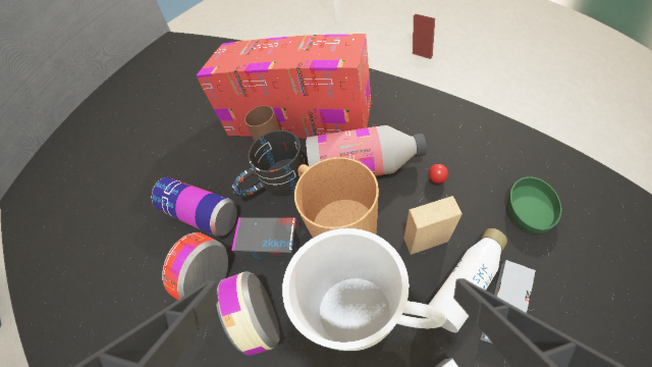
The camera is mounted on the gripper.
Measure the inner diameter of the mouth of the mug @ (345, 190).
8.1 cm.
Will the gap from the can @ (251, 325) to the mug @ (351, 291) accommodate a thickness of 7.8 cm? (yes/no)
No.
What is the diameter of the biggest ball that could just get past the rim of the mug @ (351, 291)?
8.5 cm.
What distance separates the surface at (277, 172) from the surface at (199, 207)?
11.1 cm.
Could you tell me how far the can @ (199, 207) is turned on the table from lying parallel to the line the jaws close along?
22 deg.
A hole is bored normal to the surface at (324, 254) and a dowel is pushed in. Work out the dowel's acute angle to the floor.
1 deg.
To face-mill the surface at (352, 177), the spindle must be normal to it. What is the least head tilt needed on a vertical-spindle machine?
89 deg.
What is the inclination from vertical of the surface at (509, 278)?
90 deg.
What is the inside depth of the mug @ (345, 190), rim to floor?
8.1 cm.
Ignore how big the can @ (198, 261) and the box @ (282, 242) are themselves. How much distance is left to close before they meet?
0.7 cm.
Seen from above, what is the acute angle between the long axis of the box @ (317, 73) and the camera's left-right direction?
12 deg.
